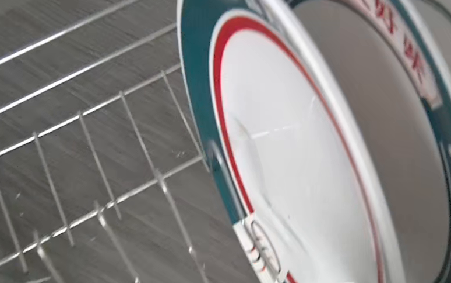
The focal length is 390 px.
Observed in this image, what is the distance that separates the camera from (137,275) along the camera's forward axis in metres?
0.277

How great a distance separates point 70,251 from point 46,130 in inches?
3.29

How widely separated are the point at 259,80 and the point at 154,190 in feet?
0.506

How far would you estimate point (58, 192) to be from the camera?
30.4 cm

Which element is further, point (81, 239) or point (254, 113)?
point (81, 239)

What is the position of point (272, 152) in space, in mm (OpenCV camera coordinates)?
(22, 5, 178)

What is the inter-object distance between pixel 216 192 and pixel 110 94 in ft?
0.341

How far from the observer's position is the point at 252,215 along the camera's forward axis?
0.712ft

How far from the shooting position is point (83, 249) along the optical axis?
29.0 cm

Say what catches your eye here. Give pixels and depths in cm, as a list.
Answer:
- far-corner prongs (47, 259): 29.1 cm

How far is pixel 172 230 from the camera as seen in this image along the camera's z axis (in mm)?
282

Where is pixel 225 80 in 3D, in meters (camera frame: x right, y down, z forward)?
(0.002, -0.025, 0.186)

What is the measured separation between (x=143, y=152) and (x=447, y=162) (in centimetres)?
23.2

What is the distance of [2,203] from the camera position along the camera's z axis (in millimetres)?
309

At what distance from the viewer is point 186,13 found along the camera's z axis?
18.2 cm

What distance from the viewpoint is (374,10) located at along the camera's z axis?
0.367 feet
